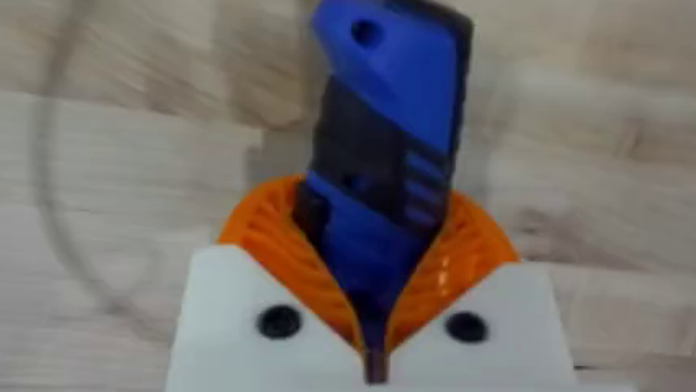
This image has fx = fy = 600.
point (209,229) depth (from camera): 26.2cm
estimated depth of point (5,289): 25.6cm
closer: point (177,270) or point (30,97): point (30,97)
